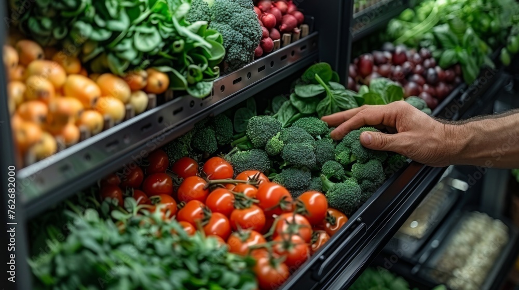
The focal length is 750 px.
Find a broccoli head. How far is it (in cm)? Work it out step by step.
Pixel: (361, 149)
Opposite edges: (346, 135), (382, 161)
Apparent size = √((382 - 346)² + (161 - 135)²) = 44 px
Actual size ≈ 6.9 cm
Depth = focal length · actual size / apparent size = 750 · 6.9 / 44 = 117.6 cm
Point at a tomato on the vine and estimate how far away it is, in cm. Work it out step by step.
Pixel: (244, 241)
Opposite edges: (229, 245), (262, 236)
Apparent size = √((262 - 229)² + (245 - 236)²) = 34 px
Actual size ≈ 4.4 cm
Depth = focal length · actual size / apparent size = 750 · 4.4 / 34 = 97.1 cm
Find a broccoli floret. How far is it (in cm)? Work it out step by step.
Pixel: (260, 131)
Opposite edges: (232, 145), (278, 121)
Apparent size = √((278 - 232)² + (145 - 121)²) = 52 px
Actual size ≈ 8.0 cm
Depth = focal length · actual size / apparent size = 750 · 8.0 / 52 = 115.4 cm
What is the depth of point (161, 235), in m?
0.897
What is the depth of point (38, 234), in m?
0.883
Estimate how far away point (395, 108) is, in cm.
117.3
